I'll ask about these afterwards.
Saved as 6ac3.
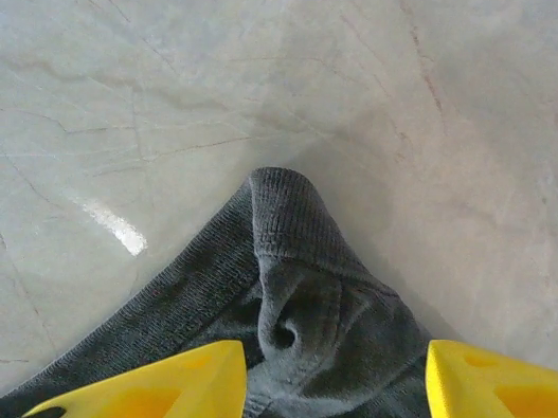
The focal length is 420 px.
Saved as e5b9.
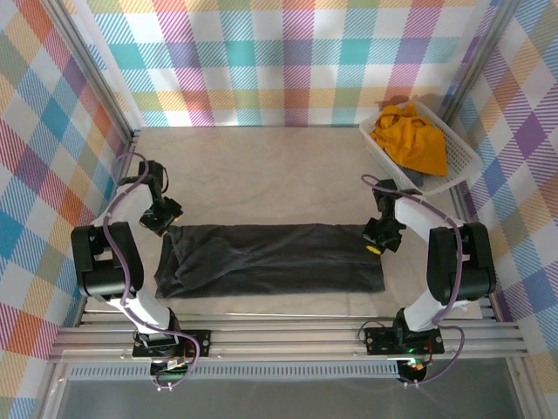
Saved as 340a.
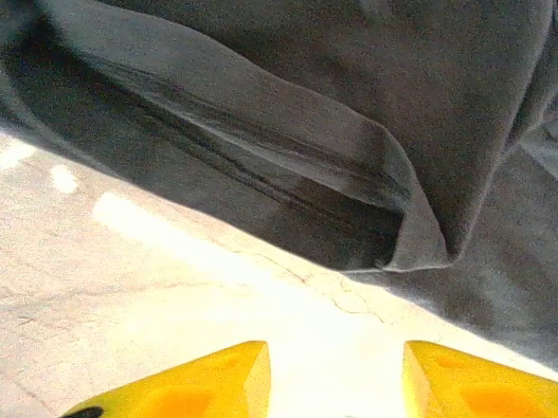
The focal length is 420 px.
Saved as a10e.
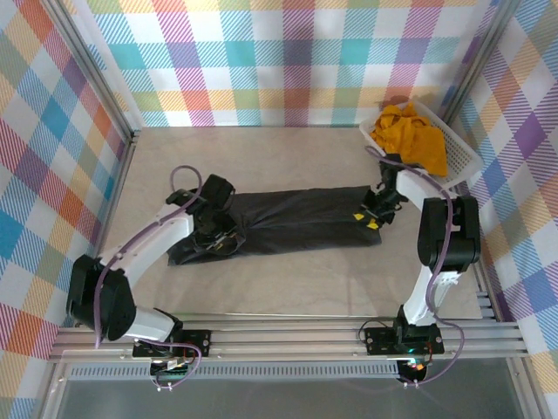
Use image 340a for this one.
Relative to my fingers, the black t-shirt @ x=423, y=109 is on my right.
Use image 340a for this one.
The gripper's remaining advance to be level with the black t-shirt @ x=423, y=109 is 10.5 cm.
